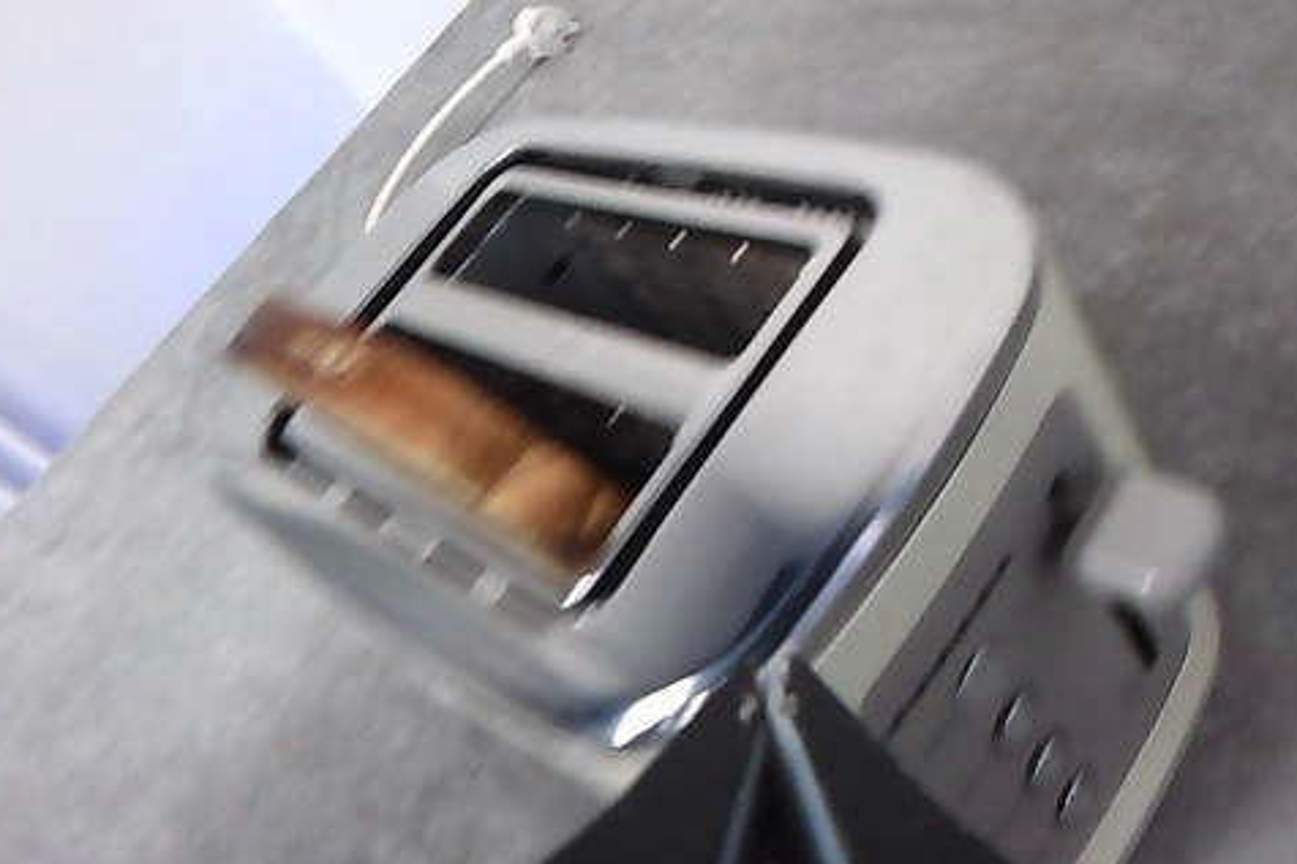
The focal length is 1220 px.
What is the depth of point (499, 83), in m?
0.856
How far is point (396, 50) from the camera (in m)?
1.303
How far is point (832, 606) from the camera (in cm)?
22.0
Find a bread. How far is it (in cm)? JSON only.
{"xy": [388, 391], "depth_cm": 25.9}
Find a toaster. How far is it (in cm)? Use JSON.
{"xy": [813, 342], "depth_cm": 25.3}
